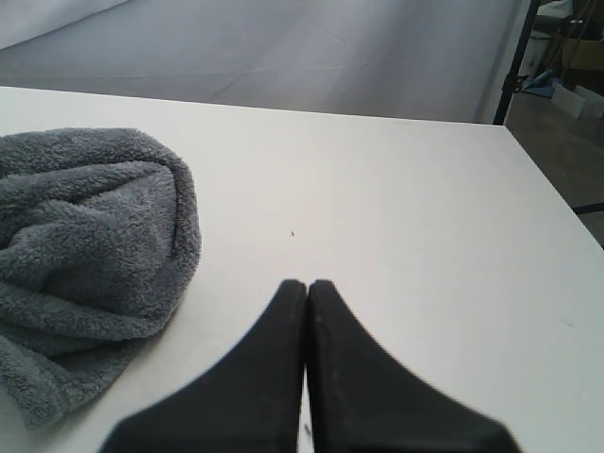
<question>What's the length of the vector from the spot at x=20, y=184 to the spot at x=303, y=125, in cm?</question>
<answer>A string stretched from the spot at x=20, y=184 to the spot at x=303, y=125 would measure 42.9 cm.</answer>
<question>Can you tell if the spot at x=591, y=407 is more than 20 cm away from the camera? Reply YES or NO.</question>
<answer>YES.</answer>
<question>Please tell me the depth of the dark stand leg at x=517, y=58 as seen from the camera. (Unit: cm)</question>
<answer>Seen from the camera, the dark stand leg at x=517, y=58 lies at a depth of 87.3 cm.</answer>
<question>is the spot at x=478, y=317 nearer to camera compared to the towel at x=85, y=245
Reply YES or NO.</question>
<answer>NO.</answer>
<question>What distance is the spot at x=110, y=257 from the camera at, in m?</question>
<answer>Relative to the camera, the spot at x=110, y=257 sits at a depth of 0.255 m.</answer>
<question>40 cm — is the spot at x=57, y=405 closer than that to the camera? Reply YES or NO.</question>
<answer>YES.</answer>
